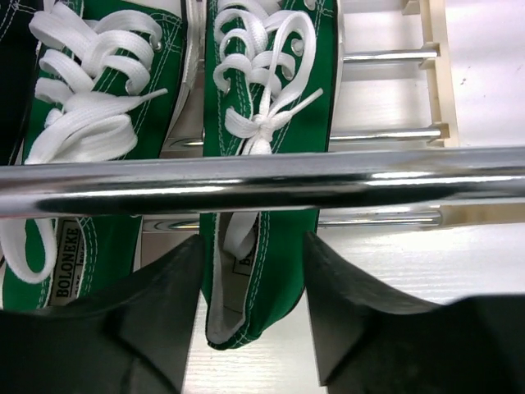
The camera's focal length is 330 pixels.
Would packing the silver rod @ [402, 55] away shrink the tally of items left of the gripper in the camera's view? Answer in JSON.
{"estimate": "no"}
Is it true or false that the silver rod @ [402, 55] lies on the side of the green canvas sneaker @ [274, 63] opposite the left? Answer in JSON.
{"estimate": "true"}
